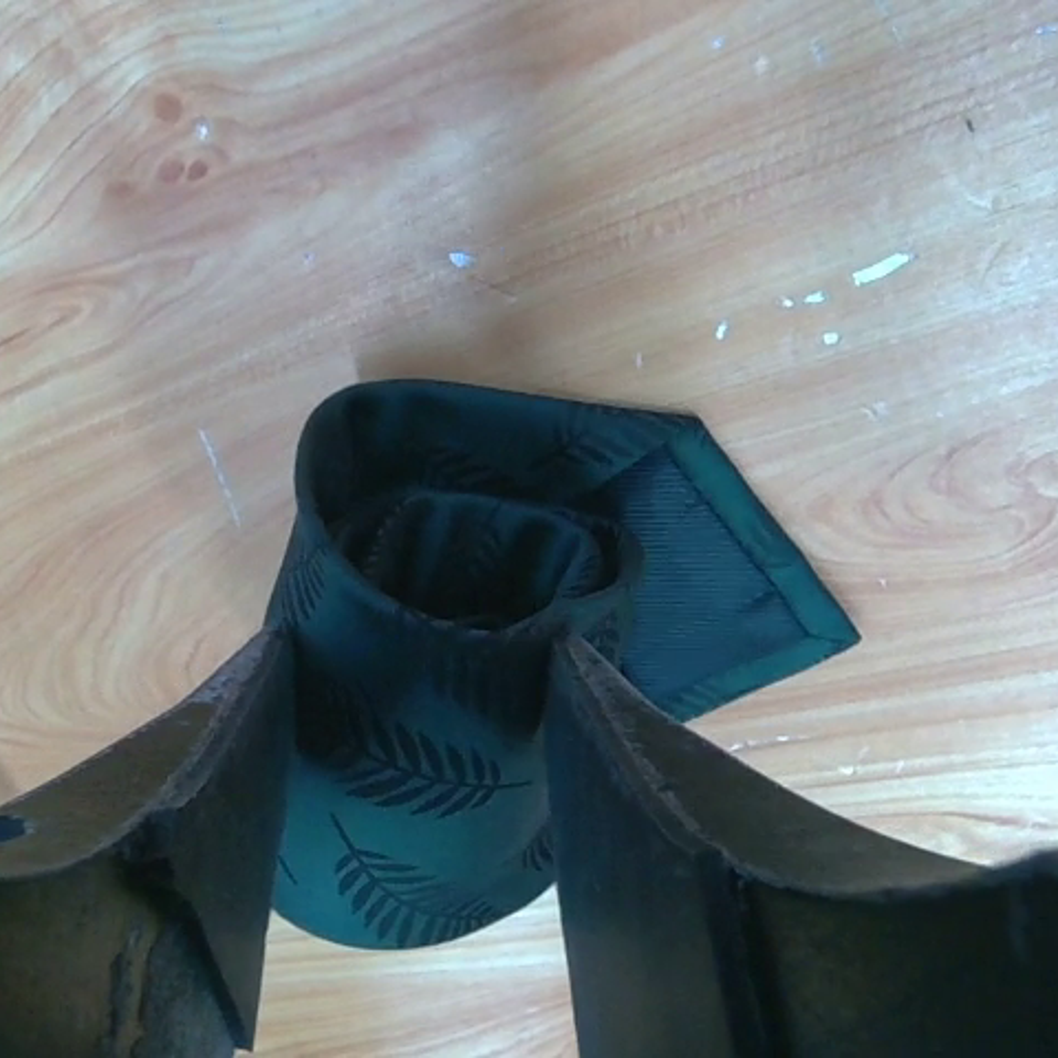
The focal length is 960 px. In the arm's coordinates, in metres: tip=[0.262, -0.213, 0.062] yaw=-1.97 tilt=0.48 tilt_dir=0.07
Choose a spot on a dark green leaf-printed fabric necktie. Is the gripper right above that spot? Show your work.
Dark green leaf-printed fabric necktie: pixel (519, 519)
Where the gripper would land: (420, 649)
Error right in the image ≈ 0.011 m
Error up in the image ≈ 0.009 m
Image right, in the arm's axes = (cos(yaw), sin(yaw)) = (cos(-1.97), sin(-1.97)) = (-0.389, -0.921)
Image up, in the arm's axes = (-sin(yaw), cos(yaw)) = (0.921, -0.389)
Move = error right × image right + error up × image up = 0.011 × (-0.389, -0.921) + 0.009 × (0.921, -0.389) = (0.004, -0.014) m
Target = tip + move = (0.262, -0.213) + (0.004, -0.014) = (0.266, -0.227) m
Distance to move = √(0.004² + (-0.014)²) = 0.015 m
Lined up (within 0.02 m)? 0.015 < 0.02, so yes
